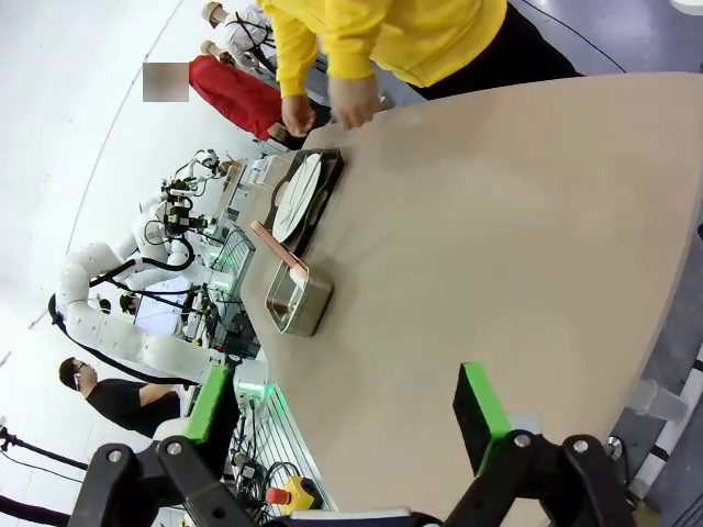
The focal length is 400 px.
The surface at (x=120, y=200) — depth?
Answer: 399.1 cm.
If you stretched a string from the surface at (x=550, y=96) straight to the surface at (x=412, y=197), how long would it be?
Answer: 25.5 cm.
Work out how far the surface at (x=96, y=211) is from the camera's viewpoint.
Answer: 390.8 cm.
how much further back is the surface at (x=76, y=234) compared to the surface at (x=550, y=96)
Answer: 347.6 cm.
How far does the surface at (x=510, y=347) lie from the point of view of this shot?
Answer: 34.7 cm.
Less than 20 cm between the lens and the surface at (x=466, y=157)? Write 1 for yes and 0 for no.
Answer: 0
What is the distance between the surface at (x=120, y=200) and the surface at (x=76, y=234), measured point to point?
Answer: 69.5 cm.
